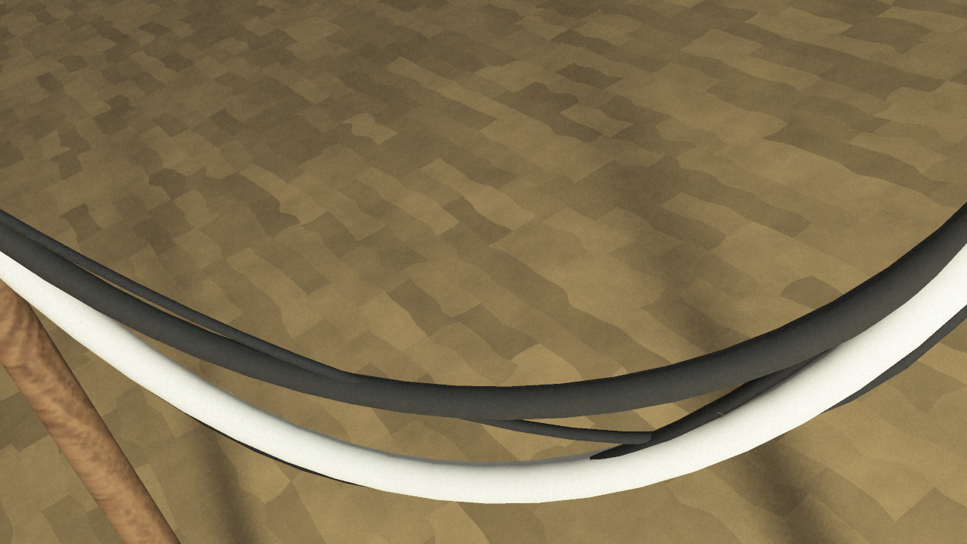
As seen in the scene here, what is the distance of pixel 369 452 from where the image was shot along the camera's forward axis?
0.326m

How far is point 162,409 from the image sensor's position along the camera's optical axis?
79.3cm

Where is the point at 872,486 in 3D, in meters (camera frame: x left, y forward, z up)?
(-0.212, 0.575, -0.117)

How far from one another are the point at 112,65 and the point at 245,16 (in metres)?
0.193

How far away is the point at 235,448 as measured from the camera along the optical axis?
2.414ft

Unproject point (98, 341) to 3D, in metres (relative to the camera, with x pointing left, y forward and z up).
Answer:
(0.121, 0.331, -0.022)

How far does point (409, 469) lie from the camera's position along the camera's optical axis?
0.318 meters

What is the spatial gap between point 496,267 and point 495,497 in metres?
0.532

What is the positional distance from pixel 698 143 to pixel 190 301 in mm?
458

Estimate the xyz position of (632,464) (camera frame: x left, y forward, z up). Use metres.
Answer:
(-0.039, 0.277, -0.050)

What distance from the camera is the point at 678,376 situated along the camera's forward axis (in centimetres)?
25.3

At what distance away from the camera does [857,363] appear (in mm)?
228

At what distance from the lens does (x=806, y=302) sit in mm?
709

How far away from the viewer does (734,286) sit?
2.430 feet

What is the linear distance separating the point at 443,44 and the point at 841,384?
103.9cm

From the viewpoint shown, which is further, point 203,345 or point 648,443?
point 203,345

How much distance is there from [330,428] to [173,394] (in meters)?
0.400

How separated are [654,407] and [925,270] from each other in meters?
0.465

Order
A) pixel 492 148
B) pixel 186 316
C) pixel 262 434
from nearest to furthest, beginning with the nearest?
pixel 186 316 → pixel 262 434 → pixel 492 148

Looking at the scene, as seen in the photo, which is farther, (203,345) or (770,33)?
(770,33)

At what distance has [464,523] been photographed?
2.058ft

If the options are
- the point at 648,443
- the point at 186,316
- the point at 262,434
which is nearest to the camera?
the point at 648,443
